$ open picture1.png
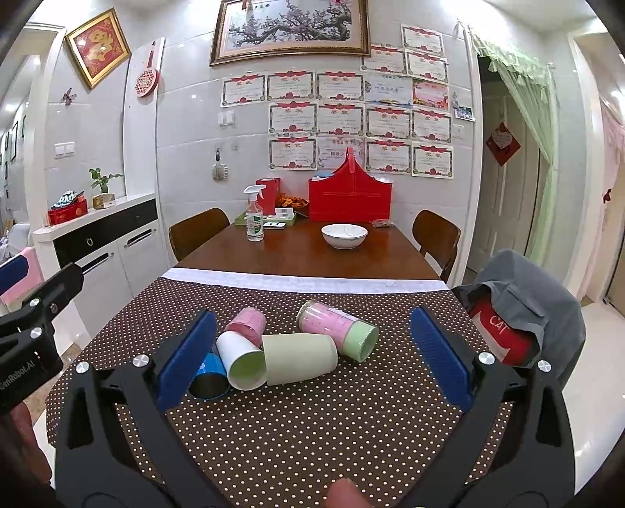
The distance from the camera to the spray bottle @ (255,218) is 922 mm.
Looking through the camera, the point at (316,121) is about 1249 mm away.
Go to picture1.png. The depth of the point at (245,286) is 613 mm.
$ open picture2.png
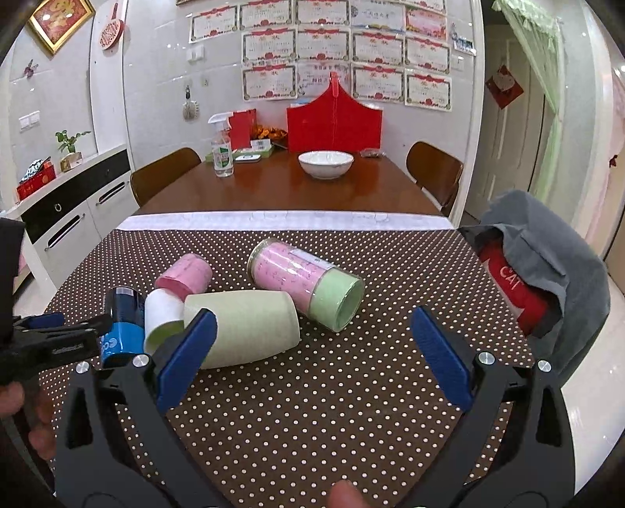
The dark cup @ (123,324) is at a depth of 189 mm.
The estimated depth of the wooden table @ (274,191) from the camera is 630 mm.
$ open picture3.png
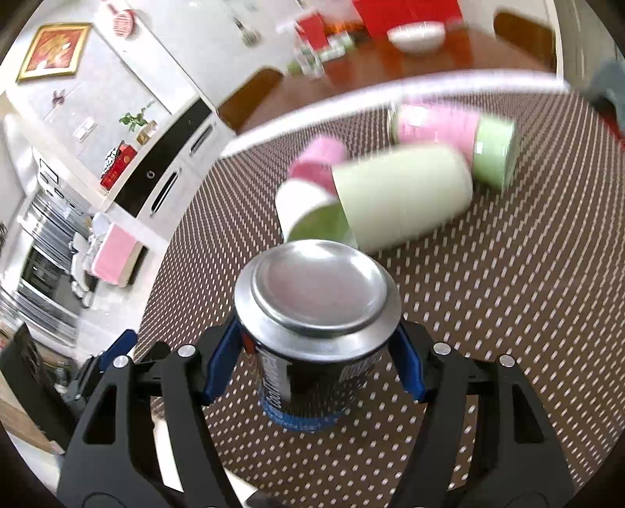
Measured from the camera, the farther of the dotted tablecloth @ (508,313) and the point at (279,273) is the dotted tablecloth @ (508,313).
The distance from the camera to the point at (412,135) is 210 mm.
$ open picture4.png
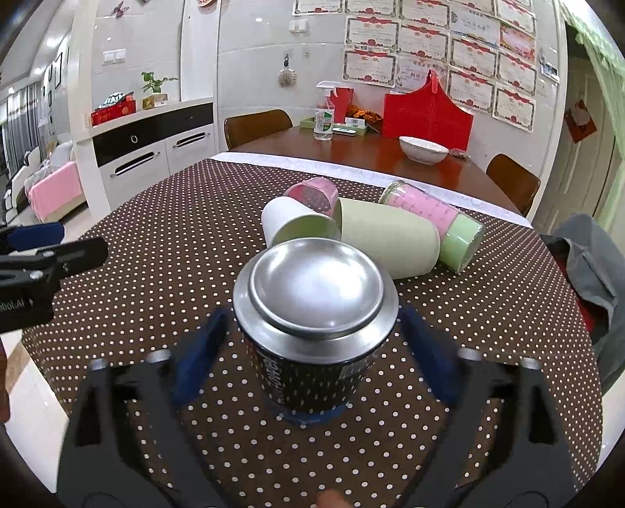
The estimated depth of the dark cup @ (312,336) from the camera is 71 mm.
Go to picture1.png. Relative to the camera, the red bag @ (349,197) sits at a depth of 1181 mm.
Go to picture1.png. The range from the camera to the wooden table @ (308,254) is 824 mm.
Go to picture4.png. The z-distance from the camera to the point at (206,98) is 1261 mm.
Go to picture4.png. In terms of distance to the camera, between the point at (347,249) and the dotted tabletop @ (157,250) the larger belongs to the dotted tabletop @ (157,250).
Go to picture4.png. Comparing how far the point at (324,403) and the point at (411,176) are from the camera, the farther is the point at (411,176).
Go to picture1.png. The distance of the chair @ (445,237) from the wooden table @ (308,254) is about 599 mm.
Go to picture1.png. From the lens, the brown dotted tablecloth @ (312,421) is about 265 mm away.
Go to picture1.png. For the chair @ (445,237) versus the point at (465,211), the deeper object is the point at (465,211).
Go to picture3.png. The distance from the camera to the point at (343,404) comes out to 105 mm.
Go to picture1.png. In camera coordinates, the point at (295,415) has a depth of 275 mm.
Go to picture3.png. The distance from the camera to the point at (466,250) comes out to 183 mm.
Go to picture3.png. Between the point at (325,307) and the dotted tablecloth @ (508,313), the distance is 163 mm.
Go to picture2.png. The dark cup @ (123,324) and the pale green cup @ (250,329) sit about 150 mm from each other.
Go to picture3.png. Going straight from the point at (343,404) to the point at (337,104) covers 497 mm.
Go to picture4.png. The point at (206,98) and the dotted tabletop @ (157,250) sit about 1461 mm from each other.
